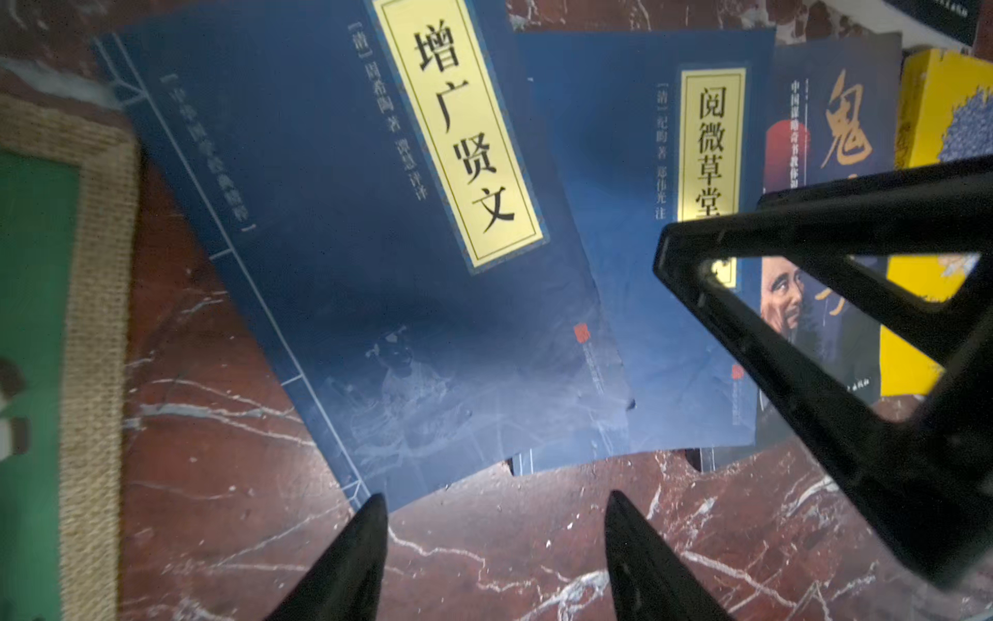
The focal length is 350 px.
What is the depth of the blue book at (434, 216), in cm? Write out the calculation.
True size ≈ 12.9 cm
Opposite edges: (226, 285), (557, 176)
Size in pixels = √((557 − 226)² + (285 − 176)²) = 348 px
Depth = focal length × true size ÷ size in pixels = 350 × 12.9 ÷ 348 = 13.0 cm
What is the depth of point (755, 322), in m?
0.086
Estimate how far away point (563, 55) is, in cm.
14.5
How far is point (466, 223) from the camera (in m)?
0.137
